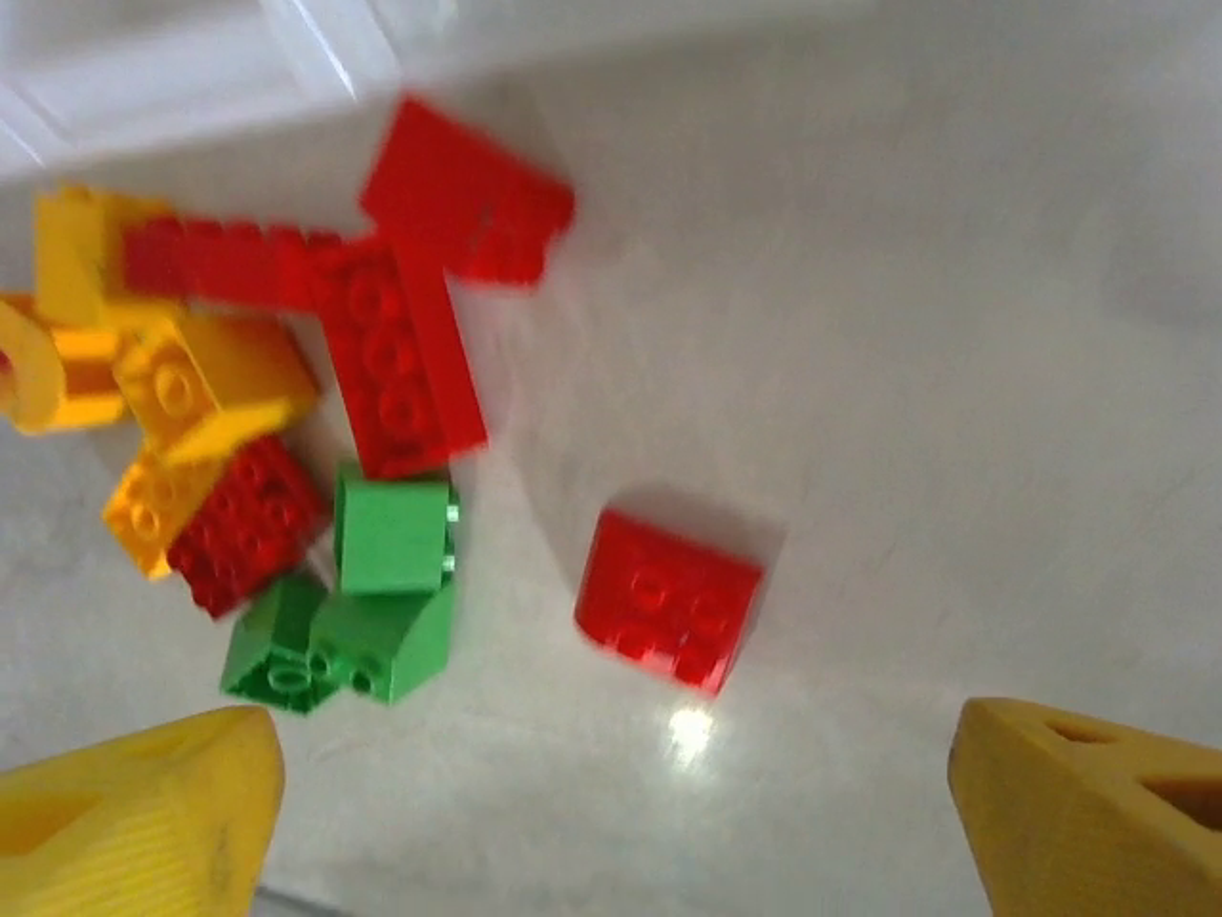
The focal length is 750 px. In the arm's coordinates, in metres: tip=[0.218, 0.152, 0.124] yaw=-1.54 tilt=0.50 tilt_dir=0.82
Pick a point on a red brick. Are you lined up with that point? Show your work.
Red brick: at (669, 597)
Spot straight below the gripper: (766, 549)
Error right in the image ≈ -0.020 m
Error up in the image ≈ -0.009 m
Image right, in the arm's axes = (cos(yaw), sin(yaw)) = (cos(-1.54), sin(-1.54)) = (0.031, -1.000)
Image up, in the arm's axes = (-sin(yaw), cos(yaw)) = (1.000, 0.031)
Move = error right × image right + error up × image up = -0.020 × (0.031, -1.000) + (-0.009) × (1.000, 0.031) = (-0.010, 0.020) m
Target = tip + move = (0.218, 0.152) + (-0.010, 0.020) = (0.208, 0.172) m
Length of the move = √((-0.010)² + 0.020²) = 0.022 m
Lined up (within 0.02 m)? 0.022 ≥ 0.02, so no
